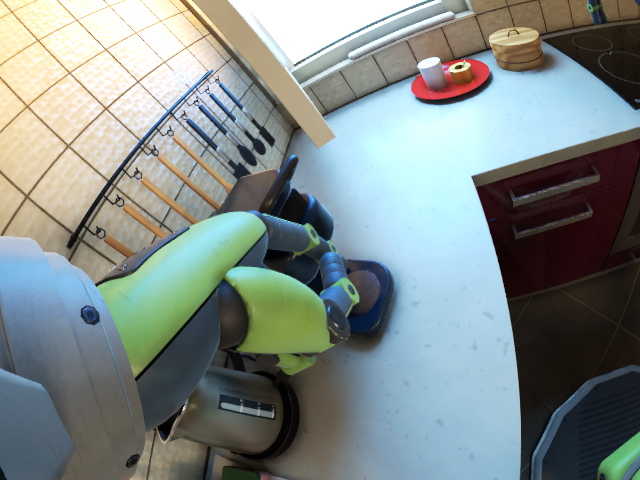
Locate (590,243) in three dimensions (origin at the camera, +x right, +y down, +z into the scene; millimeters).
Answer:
(894, 12, 649)

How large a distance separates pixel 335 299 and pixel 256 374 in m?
0.43

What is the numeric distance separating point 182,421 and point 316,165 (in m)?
0.77

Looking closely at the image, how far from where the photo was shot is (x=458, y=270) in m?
0.43

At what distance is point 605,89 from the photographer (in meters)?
0.39

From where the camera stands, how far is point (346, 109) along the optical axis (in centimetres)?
101.1

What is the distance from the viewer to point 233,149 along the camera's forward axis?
2.670 ft

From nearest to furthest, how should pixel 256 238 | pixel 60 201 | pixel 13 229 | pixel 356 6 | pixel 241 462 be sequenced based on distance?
pixel 256 238
pixel 13 229
pixel 60 201
pixel 241 462
pixel 356 6

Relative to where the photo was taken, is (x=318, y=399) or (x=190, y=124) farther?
(x=190, y=124)

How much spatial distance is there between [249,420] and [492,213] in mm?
692

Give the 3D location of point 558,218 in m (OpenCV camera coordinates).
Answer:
(0.658, -0.059, 0.599)

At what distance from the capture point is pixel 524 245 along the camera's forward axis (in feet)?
2.33

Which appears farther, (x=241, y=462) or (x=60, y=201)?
(x=241, y=462)

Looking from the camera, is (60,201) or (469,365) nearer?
(469,365)

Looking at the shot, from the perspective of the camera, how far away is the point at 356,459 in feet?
1.12

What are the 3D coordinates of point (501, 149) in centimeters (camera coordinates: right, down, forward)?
(38.8, -19.3, 50.7)

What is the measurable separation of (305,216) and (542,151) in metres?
0.50

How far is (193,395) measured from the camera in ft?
1.05

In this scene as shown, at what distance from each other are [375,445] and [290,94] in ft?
1.83

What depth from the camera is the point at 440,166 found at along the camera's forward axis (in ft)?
1.92

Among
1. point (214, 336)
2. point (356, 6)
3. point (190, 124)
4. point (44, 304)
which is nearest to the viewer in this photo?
point (44, 304)

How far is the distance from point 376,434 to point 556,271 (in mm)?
914

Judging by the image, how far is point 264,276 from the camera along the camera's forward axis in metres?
0.09
